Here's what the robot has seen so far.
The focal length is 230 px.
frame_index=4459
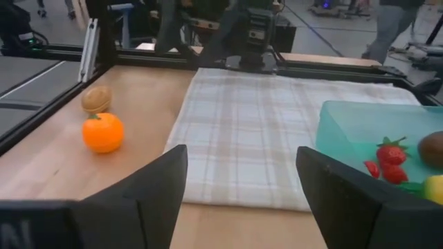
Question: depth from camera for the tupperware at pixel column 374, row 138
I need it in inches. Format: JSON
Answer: {"result_in": 13.9}

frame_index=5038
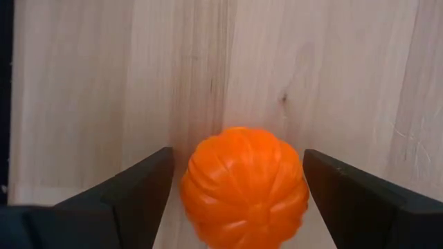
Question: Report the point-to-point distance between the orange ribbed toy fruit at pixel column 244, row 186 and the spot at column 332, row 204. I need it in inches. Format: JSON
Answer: {"result_in": 1.6}

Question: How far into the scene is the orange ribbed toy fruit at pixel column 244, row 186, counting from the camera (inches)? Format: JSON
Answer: {"result_in": 3.0}

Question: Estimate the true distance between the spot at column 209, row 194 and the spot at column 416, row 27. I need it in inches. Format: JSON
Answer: {"result_in": 5.4}

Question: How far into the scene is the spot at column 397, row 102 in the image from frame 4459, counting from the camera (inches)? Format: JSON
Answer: {"result_in": 18.3}

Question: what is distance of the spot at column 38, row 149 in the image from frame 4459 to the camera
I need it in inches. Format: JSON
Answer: {"result_in": 12.5}

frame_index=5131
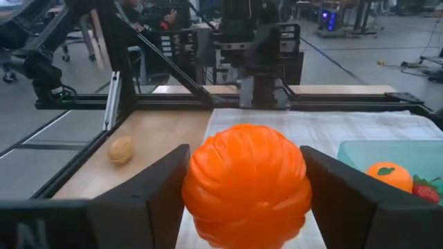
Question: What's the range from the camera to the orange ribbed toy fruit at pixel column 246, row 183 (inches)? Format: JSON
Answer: {"result_in": 3.0}

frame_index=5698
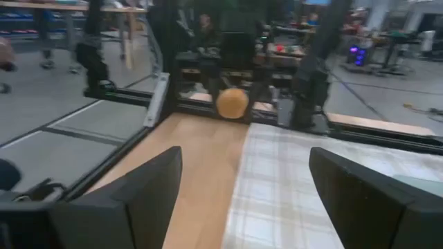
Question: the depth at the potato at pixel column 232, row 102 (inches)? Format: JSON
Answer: {"result_in": 12.3}

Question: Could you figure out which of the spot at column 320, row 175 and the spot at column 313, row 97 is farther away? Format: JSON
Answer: {"result": "spot at column 313, row 97"}

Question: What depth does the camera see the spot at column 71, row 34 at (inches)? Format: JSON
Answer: {"result_in": 137.1}

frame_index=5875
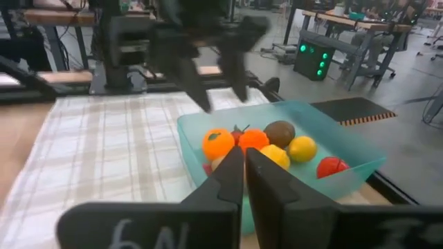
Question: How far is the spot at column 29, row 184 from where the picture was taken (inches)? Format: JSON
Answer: {"result_in": 11.8}

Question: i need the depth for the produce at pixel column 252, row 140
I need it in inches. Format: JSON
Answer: {"result_in": 14.0}

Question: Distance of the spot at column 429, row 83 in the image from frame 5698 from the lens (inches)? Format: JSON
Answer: {"result_in": 169.5}

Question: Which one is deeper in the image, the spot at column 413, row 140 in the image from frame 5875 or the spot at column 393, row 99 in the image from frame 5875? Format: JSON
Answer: {"result": "spot at column 393, row 99 in the image from frame 5875"}

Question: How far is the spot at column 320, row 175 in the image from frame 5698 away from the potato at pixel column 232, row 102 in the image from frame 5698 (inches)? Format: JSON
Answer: {"result_in": 8.8}

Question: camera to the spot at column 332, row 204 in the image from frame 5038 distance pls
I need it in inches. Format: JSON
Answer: {"result_in": 3.5}

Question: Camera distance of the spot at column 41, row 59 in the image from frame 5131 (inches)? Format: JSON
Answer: {"result_in": 22.7}

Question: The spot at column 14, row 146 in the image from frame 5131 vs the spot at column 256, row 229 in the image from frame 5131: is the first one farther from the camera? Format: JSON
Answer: {"result": true}

